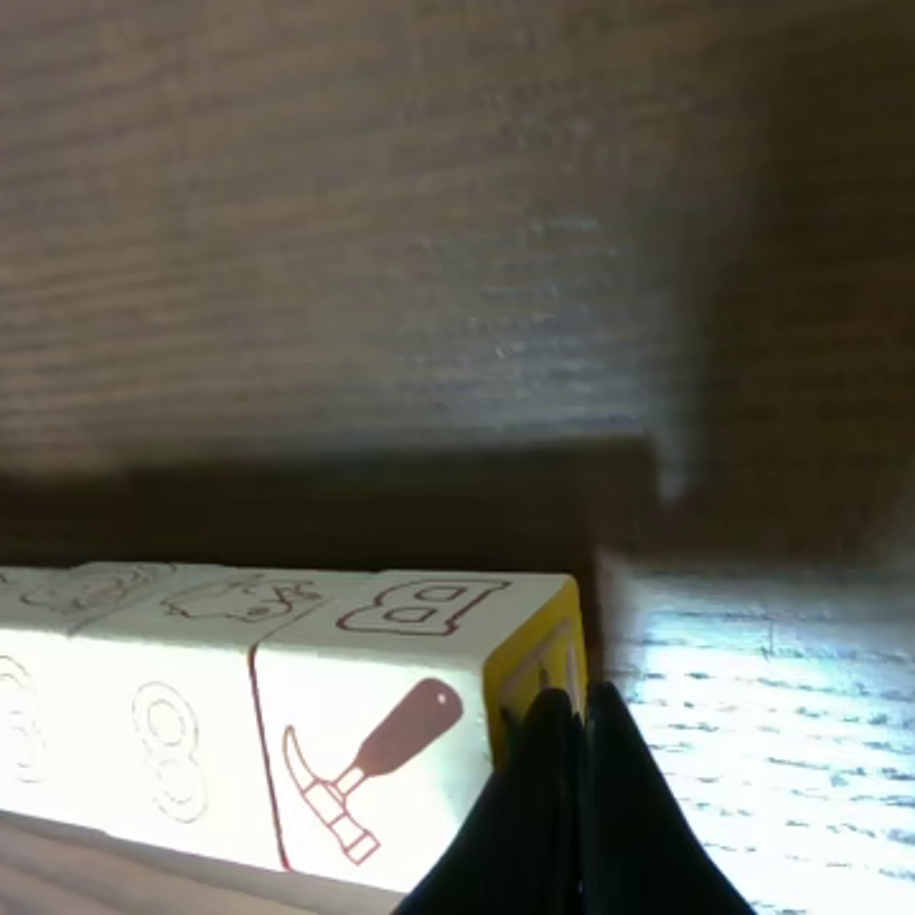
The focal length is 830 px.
Centering the tool tip on the hammer at (x=423, y=715) calls for a sideways translation of 1.4 centimetres to the left.
In the end effector frame, the vertical misalignment between the approach axis and the hammer at (x=423, y=715) is 0.8 centimetres up.
In this image, the depth of the hammer at (x=423, y=715) is roughly 9.0 centimetres.
